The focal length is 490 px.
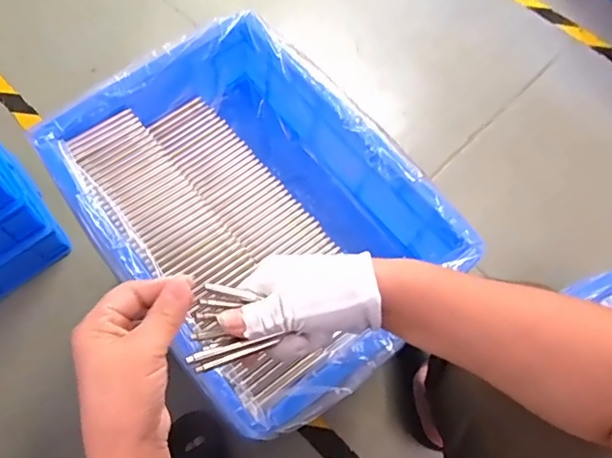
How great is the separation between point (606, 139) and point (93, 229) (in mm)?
1105

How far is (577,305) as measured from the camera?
0.375m

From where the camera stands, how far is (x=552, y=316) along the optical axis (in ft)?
1.212

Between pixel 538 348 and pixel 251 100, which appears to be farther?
pixel 251 100

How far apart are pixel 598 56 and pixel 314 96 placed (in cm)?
87.1

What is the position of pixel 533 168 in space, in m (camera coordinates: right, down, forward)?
(0.553, -0.146, 1.273)

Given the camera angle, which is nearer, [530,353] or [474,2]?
[530,353]

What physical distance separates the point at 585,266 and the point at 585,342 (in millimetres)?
990

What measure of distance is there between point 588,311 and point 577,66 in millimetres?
973

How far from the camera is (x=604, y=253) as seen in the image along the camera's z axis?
121.6 centimetres

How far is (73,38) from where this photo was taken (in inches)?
42.93

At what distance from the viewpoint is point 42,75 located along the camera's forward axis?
3.400 ft

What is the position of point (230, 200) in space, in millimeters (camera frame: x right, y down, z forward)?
(-93, -35, 597)

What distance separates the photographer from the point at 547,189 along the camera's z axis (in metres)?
1.270

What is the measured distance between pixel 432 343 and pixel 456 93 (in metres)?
1.063

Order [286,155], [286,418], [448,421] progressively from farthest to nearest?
[286,155]
[448,421]
[286,418]

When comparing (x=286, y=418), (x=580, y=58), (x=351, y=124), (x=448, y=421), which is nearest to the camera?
(x=286, y=418)

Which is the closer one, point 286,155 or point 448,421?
point 448,421

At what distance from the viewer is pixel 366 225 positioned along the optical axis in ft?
2.063

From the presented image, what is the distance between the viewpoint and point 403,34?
4.239 ft

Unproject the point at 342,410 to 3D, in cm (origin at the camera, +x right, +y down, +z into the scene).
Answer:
(5.9, 30.3, 82.3)

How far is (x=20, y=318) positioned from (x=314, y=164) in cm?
66.9

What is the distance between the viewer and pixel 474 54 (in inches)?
49.57
